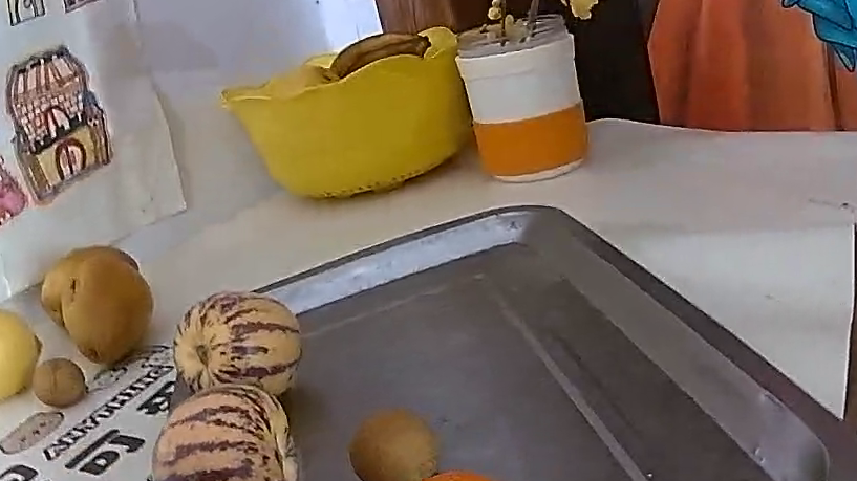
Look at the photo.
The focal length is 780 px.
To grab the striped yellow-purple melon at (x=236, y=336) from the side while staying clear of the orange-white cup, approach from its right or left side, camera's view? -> Left
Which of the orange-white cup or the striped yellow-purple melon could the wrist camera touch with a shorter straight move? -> The striped yellow-purple melon
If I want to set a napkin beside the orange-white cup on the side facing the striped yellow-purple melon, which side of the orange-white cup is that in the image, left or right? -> Left
